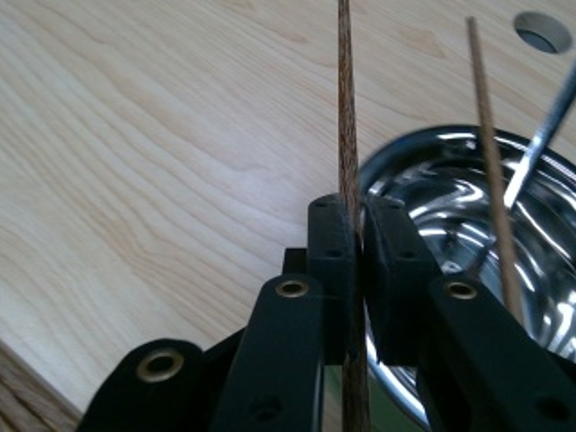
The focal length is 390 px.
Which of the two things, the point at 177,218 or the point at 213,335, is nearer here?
the point at 213,335

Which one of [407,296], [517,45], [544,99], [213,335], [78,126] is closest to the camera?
[407,296]

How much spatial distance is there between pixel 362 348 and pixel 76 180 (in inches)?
7.06

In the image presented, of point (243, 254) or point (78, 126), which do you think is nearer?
point (243, 254)

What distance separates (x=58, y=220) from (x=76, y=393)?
0.08 metres

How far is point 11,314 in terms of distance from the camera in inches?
6.96

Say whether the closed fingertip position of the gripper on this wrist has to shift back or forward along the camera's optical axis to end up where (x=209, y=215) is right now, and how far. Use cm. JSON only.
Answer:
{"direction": "forward", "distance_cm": 9.2}

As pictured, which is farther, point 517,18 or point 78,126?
point 517,18

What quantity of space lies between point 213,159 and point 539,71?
0.24 meters

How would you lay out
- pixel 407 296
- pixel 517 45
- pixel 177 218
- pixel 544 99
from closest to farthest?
1. pixel 407 296
2. pixel 177 218
3. pixel 544 99
4. pixel 517 45

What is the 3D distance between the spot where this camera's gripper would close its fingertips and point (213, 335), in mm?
94

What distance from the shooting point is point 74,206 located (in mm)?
202

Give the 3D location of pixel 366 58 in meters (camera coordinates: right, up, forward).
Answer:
(0.054, 0.108, 0.264)

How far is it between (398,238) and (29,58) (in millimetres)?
257

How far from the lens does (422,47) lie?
0.896ft

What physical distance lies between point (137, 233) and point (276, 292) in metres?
0.14

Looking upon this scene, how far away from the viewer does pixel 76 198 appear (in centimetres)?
20.3

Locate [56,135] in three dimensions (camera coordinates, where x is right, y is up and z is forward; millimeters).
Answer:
(-123, 43, 220)

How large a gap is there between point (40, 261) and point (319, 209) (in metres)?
0.15

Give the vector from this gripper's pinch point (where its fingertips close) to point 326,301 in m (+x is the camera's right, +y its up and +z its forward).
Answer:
(-0.011, -0.008, -0.034)

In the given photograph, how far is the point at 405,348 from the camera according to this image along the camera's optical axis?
78 millimetres

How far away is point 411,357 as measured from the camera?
78 millimetres

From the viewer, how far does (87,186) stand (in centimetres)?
20.7

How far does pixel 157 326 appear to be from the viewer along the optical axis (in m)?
0.18

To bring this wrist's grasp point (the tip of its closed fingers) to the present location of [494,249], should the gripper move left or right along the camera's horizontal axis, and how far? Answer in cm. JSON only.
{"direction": "right", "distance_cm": 8.3}

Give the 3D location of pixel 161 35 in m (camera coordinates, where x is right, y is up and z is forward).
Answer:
(-0.081, 0.117, 0.259)

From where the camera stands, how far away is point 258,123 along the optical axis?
0.23 meters
